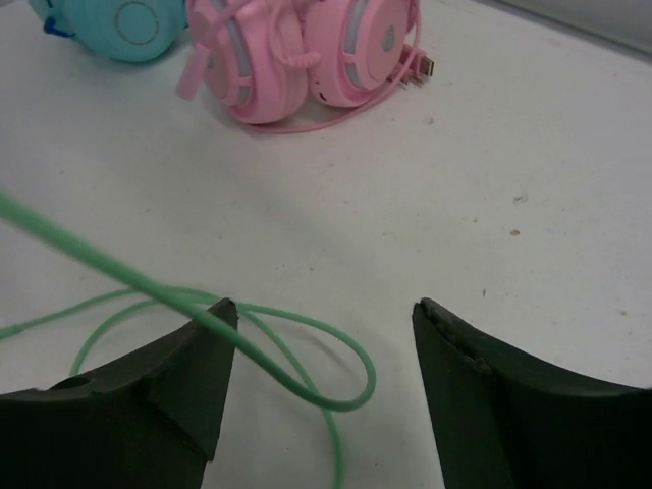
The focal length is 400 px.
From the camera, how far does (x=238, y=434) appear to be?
0.642ft

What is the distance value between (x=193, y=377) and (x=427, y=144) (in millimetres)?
240

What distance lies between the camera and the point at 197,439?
0.328 feet

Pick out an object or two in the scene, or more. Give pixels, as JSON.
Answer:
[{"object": "cable", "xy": [346, 405]}]

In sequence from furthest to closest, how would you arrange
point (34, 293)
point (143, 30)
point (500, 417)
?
point (143, 30) → point (34, 293) → point (500, 417)

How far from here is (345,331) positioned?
219 mm

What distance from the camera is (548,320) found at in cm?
21.4

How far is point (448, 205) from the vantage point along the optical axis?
0.257 meters

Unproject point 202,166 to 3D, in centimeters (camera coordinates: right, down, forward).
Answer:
(-9.4, -5.9, 29.1)

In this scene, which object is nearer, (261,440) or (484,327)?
(261,440)

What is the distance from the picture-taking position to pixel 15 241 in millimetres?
268

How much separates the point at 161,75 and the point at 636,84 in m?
0.387

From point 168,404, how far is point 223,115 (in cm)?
27.7

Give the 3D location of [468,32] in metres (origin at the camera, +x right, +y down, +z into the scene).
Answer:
(0.121, -0.190, 0.351)

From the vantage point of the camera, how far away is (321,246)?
24.9cm

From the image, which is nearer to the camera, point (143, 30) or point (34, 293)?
point (34, 293)

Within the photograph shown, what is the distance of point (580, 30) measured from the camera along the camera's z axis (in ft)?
1.219

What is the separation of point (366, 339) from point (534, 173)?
0.528ft
